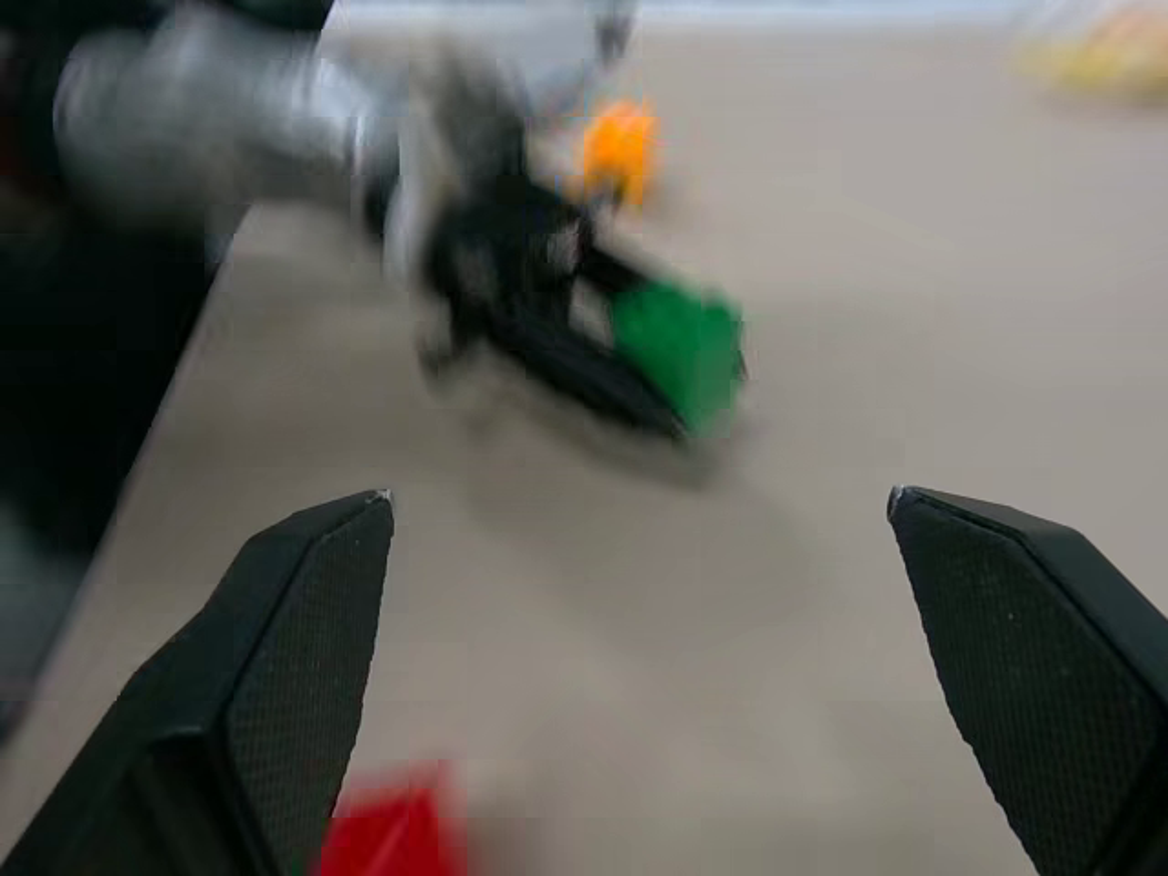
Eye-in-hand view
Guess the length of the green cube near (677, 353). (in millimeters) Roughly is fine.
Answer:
50 millimeters.
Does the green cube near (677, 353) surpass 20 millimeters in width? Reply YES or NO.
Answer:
YES.
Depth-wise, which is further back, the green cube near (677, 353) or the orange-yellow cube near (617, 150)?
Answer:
The orange-yellow cube.
